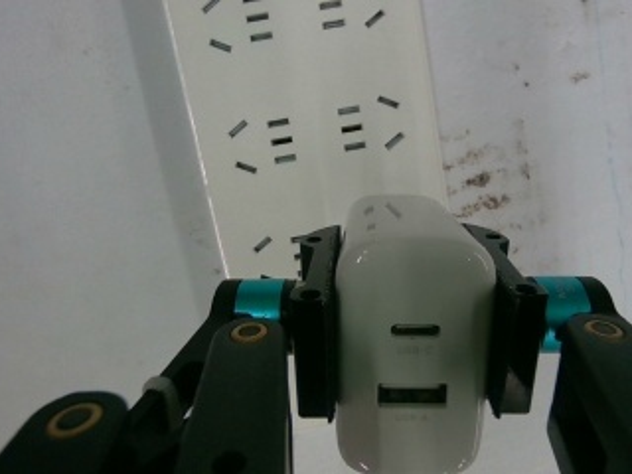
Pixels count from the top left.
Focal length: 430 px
<question>Could you figure out which of the spot at 524,443 and the power strip seen at 303,119 is farther away? Tell me briefly.</question>
<answer>The spot at 524,443 lies farther out.</answer>
<question>Between the spot at 617,249 and the white charger seen at 411,346, which is further from where the shot was taken? Tell me briefly.</question>
<answer>The spot at 617,249.</answer>
<question>Report the depth value at the spot at 332,74. Round it. Tell me briefly.</question>
<answer>Roughly 0.15 m.</answer>
<question>How much extra depth does the spot at 133,247 have over the spot at 368,192? Round it. Tell me briefly.</question>
<answer>Estimated 0.04 m.</answer>
<question>How far is the spot at 411,48 from me, looking through this camera? Round it. Tell me briefly.</question>
<answer>It's about 0.15 m away.</answer>
<question>Depth estimate for the spot at 164,326, please. Round it. Tell me briefly.</question>
<answer>Somewhere near 0.20 m.</answer>
